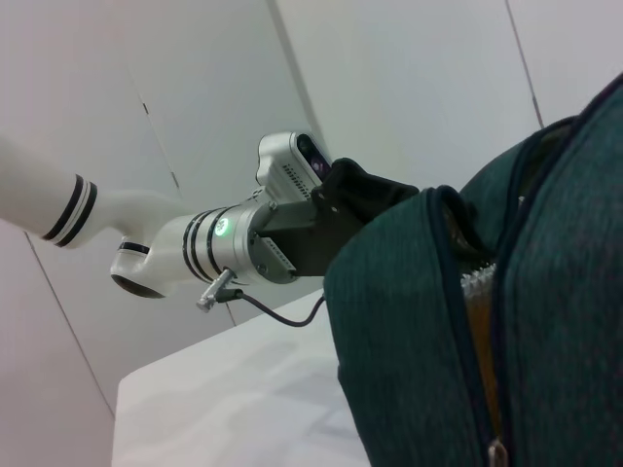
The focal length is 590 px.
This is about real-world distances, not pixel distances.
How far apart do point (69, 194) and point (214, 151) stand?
3.084ft

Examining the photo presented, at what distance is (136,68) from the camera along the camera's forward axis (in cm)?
135.4

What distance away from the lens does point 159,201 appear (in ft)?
1.719

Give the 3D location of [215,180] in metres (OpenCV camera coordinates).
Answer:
(-0.245, -0.135, 1.413)

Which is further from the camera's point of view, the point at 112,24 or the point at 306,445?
the point at 112,24

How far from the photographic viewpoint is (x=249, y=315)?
4.881 ft

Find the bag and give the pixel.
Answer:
(419, 322)

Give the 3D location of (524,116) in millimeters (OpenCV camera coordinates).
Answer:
(249, -146, 717)

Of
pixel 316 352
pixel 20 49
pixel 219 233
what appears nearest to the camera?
pixel 219 233

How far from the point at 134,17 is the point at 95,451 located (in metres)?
1.059

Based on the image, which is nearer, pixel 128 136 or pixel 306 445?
pixel 306 445

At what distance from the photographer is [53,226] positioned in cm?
47.7

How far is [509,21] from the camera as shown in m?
0.680

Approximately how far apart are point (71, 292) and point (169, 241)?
1.029 metres

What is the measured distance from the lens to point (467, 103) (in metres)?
0.805

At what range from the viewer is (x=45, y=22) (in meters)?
1.315

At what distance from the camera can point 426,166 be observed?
0.969 m

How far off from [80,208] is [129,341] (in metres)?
1.044
